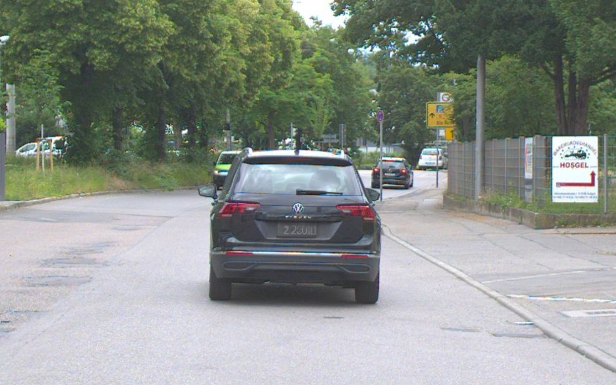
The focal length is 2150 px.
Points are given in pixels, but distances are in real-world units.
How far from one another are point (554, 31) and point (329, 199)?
28436 millimetres

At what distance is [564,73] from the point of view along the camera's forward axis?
56.0 metres

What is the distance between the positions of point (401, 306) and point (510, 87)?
33.2 meters

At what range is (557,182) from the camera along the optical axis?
42.3 meters

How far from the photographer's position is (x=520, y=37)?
49.5m

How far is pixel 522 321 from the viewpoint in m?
20.9

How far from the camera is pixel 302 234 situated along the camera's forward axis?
21.8 m

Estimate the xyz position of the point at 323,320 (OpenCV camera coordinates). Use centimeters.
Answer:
(15, 120, 2020)

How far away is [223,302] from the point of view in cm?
2247

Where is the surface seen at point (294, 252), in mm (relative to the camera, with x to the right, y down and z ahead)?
(-133, 599, 21588)

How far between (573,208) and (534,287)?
53.5ft

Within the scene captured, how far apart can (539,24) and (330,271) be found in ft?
96.1

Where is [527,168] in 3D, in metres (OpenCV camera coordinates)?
(4.84, -0.52, 47.56)

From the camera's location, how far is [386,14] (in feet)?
210

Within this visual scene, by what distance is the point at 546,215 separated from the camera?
4236 cm

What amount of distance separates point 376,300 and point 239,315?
3.07 m

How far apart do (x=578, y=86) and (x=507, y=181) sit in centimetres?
298

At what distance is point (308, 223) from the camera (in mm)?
21575
